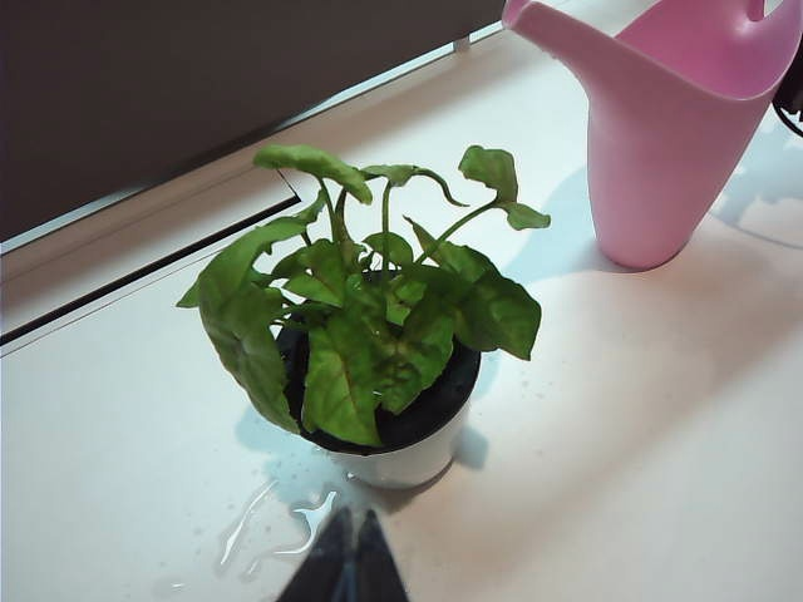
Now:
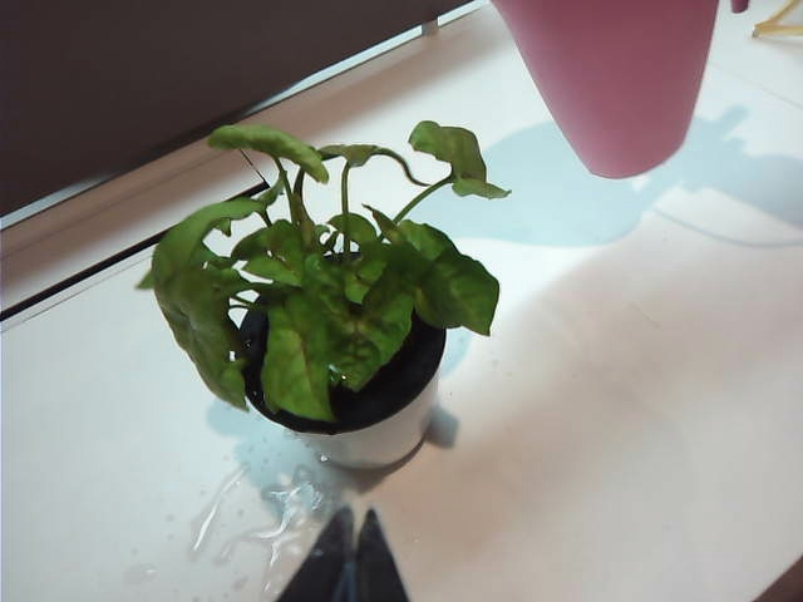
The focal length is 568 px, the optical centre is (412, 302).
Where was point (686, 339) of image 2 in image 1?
[722, 364]
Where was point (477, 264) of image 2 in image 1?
[518, 286]
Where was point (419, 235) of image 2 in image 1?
[459, 256]
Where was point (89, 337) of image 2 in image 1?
[121, 348]
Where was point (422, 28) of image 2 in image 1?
[453, 44]
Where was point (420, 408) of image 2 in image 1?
[452, 428]
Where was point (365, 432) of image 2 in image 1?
[399, 453]
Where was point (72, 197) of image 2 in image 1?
[104, 208]
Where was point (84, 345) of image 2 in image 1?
[116, 355]
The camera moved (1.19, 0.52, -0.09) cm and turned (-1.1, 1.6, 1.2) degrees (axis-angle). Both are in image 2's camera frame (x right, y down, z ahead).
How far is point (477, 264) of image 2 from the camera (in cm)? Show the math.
Same point in image 1: (518, 286)
Lens distortion: small
Without the rotation = (518, 286) rotated by (1.1, -1.6, -1.2) degrees = (501, 273)
Parallax in x = 501 - 477 = 24 px
Pixels from centre = 501 - 412 = 89 px
Depth = (focal length * move right - pixels from centre * move ahead) / parallax = (568 * 1.19 - 89 * (-0.09)) / 24 = (675.92 - (-8.01)) / 24 = 683.93 / 24 = 28.5 cm
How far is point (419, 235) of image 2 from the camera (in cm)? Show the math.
Same point in image 1: (459, 256)
Lens distortion: small
Without the rotation = (459, 256) rotated by (1.1, -1.6, -1.2) degrees = (442, 244)
Parallax in x = 442 - 419 = 23 px
Pixels from centre = 442 - 412 = 30 px
Depth = (focal length * move right - pixels from centre * move ahead) / parallax = (568 * 1.19 - 30 * (-0.09)) / 23 = (675.92 - (-2.7)) / 23 = 678.62 / 23 = 29.5 cm
